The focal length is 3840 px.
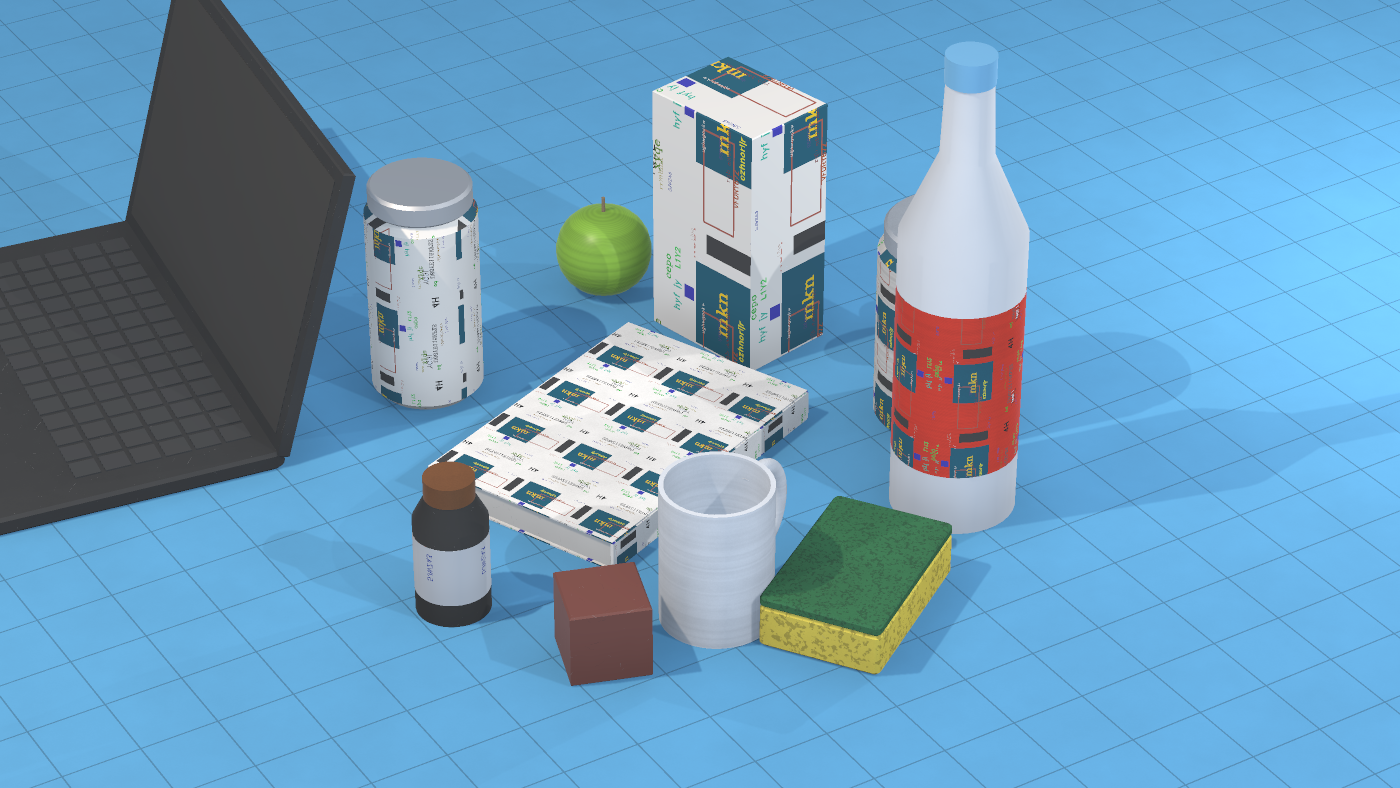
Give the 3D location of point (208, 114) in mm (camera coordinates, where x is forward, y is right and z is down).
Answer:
(2437, -312, -178)

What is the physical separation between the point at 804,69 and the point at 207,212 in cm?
52.8

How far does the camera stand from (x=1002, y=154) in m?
2.668

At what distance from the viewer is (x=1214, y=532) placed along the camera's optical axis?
2281mm

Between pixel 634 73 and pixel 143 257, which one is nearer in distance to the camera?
pixel 143 257

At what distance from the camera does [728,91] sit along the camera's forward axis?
2.388 metres

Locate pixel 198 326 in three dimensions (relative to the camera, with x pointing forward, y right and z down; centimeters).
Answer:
(244.8, -32.0, -4.3)

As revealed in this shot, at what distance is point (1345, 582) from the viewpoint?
2.238 metres

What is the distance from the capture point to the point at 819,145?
2386 millimetres

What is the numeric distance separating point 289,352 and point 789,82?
0.576 metres

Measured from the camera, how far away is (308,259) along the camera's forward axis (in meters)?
2.292

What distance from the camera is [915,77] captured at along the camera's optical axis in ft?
9.065

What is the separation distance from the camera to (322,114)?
8.909ft

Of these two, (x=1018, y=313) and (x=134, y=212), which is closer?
(x=1018, y=313)

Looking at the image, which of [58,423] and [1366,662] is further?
[58,423]

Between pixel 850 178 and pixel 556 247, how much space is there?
248 millimetres

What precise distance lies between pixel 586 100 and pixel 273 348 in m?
0.471
